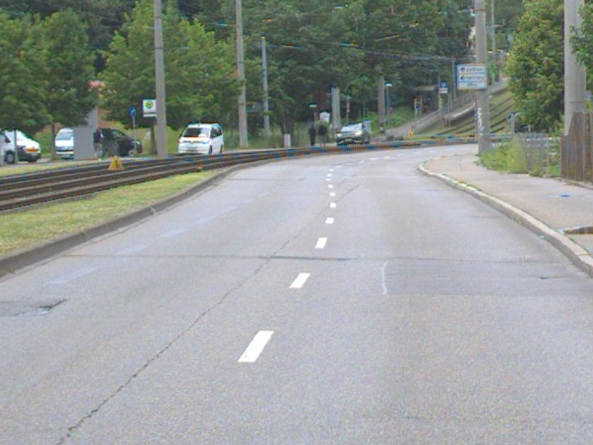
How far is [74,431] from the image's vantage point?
605 inches

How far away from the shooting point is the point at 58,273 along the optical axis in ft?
100

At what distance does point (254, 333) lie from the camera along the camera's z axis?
22.5 metres

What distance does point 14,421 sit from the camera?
51.7ft

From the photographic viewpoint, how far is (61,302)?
26.2 metres
